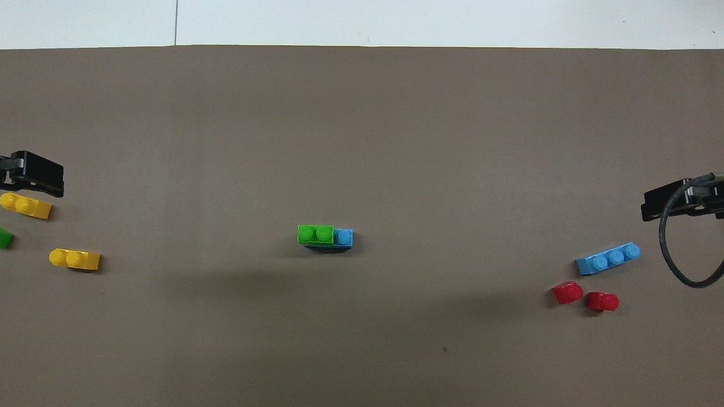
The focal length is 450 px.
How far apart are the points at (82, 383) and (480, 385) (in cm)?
72.7
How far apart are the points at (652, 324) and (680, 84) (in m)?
0.475
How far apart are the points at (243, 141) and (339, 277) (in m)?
0.328
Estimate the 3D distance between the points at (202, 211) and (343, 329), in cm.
35.5
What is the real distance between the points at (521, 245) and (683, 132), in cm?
39.7
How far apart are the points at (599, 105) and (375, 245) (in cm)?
52.2
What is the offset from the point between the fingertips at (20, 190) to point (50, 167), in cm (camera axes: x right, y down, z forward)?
7.8, -1.9, -5.9
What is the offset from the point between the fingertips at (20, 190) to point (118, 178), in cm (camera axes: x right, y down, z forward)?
-5.7, -5.6, 32.5
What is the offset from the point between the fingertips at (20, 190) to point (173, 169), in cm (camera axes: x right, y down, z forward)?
5.1, -7.4, 32.5
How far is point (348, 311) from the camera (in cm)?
84.3
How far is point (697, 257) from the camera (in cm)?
84.9
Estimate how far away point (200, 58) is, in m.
0.894
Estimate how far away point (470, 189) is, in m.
0.873
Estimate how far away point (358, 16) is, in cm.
91.6
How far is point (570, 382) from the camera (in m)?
0.823
